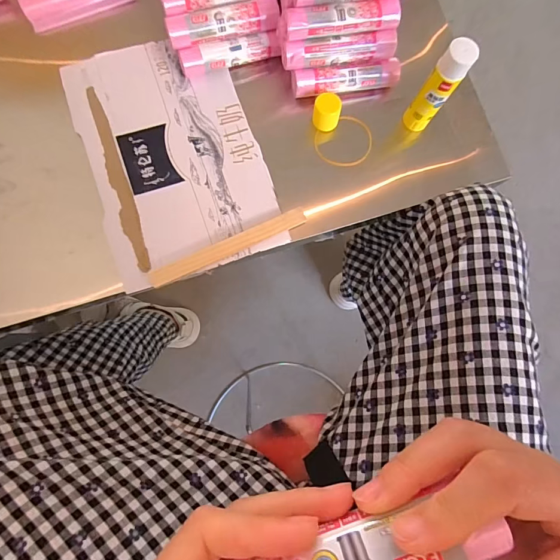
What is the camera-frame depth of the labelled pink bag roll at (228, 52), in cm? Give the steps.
Edges: (180, 65), (278, 39)
Physical size across the line of sight ~ 11.4 cm
Apparent size = sqrt((278 - 180)**2 + (65 - 39)**2) = 101 px
Focal length ~ 360 px
Depth = focal length * physical size / apparent size = 360 * 11.4 / 101 = 40.6 cm
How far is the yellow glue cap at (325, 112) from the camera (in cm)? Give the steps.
Edges: (327, 92), (327, 132)
Physical size across the line of sight ~ 4.5 cm
Apparent size = 132 - 92 = 40 px
Depth = focal length * physical size / apparent size = 360 * 4.5 / 40 = 40.5 cm
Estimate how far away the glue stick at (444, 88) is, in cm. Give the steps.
Edges: (471, 39), (408, 130)
Physical size across the line of sight ~ 11.6 cm
Apparent size = sqrt((471 - 408)**2 + (130 - 39)**2) = 111 px
Depth = focal length * physical size / apparent size = 360 * 11.6 / 111 = 37.6 cm
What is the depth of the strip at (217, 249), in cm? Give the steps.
Edges: (151, 283), (303, 214)
Physical size across the line of sight ~ 17.9 cm
Apparent size = sqrt((303 - 151)**2 + (283 - 214)**2) = 167 px
Depth = focal length * physical size / apparent size = 360 * 17.9 / 167 = 38.6 cm
